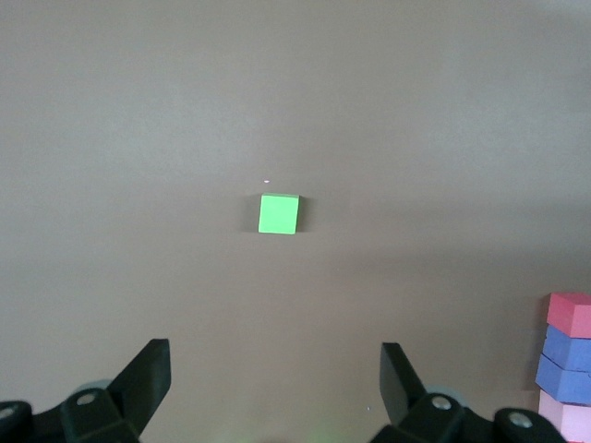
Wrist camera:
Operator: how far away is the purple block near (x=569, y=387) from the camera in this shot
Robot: 24.6 inches.
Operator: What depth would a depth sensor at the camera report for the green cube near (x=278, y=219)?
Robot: 22.9 inches.
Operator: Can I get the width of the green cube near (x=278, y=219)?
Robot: 2.3 inches.
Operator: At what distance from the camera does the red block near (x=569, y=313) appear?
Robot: 24.0 inches.
